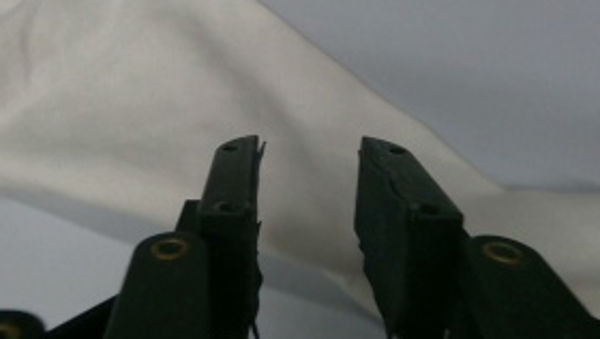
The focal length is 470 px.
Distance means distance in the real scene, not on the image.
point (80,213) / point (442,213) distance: 4.3in.
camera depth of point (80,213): 5.4in.
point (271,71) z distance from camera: 6.0in.
